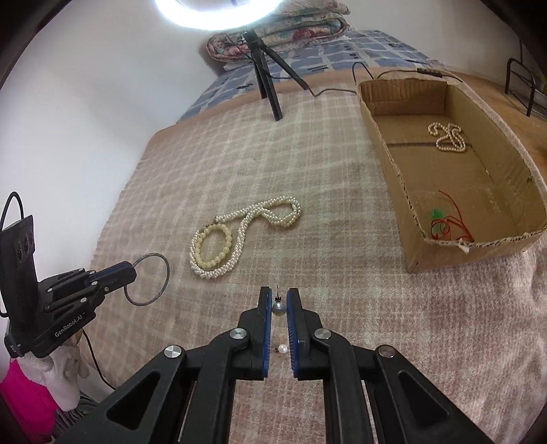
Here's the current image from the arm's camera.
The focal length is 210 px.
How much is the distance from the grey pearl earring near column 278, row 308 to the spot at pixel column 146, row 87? 87.2 cm.
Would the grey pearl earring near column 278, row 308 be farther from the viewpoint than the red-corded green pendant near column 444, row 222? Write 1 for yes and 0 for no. 0
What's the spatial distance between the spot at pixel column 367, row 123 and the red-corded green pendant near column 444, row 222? 15.5 cm.
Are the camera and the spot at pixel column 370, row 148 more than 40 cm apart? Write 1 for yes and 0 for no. 0
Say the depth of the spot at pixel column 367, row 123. 22.2 cm.
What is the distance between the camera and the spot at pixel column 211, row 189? 31.7 cm.
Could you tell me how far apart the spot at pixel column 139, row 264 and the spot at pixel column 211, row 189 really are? 18.0 cm.
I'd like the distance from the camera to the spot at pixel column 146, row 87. 52.5 cm.
